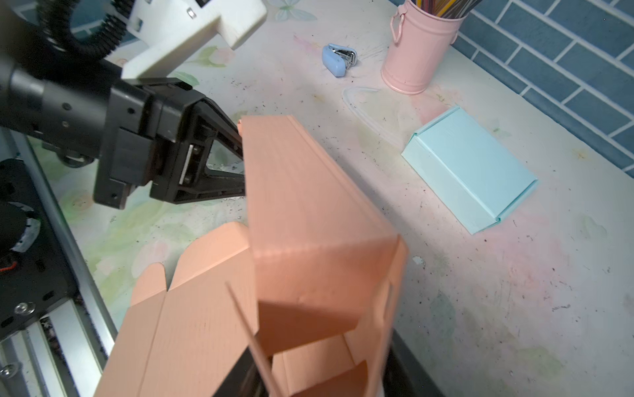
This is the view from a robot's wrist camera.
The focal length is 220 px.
Quick sanity check: is the pale blue box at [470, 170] closer than 30 in to the end effector tips?
Options: Yes | No
Yes

